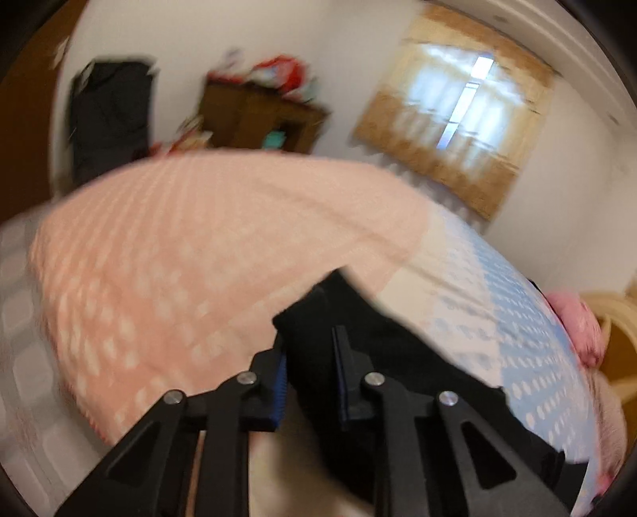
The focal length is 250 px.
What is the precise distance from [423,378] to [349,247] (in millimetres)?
188

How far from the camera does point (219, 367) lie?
121 millimetres

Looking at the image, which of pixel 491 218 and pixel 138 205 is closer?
pixel 138 205

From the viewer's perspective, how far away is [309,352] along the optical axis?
100 mm

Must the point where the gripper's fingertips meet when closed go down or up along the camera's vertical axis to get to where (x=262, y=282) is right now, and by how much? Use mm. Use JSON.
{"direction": "up", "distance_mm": 26}

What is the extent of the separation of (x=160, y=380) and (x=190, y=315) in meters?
0.048

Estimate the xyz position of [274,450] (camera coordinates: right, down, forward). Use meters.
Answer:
(-0.018, 0.091, 0.098)

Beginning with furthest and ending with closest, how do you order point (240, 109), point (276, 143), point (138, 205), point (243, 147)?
1. point (276, 143)
2. point (243, 147)
3. point (240, 109)
4. point (138, 205)

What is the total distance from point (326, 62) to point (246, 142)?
149.0cm

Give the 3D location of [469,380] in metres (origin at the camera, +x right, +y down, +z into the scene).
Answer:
(0.138, 0.095, 0.163)

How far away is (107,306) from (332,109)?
2668mm

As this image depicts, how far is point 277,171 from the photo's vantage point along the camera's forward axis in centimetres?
41.3

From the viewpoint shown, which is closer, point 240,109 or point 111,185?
point 111,185

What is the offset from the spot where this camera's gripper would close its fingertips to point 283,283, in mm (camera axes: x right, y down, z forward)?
(-22, -25, 66)

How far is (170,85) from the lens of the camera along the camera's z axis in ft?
3.761

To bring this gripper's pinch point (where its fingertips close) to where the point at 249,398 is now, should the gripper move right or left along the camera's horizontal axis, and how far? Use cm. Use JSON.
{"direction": "left", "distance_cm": 1.9}

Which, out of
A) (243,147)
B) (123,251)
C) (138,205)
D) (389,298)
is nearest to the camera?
(123,251)

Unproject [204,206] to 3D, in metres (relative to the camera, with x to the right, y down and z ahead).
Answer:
(-0.112, -0.068, 0.233)

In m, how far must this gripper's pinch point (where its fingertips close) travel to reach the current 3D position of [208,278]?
0.087

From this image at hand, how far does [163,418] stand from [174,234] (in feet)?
0.554

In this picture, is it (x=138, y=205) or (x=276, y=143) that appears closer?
(x=138, y=205)

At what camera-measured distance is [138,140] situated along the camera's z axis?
40.50 inches

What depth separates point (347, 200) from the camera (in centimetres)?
46.1

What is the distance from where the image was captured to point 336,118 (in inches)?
84.80

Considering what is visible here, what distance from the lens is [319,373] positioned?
0.096 m

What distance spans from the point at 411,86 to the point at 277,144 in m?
1.418

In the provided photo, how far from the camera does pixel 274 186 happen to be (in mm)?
347
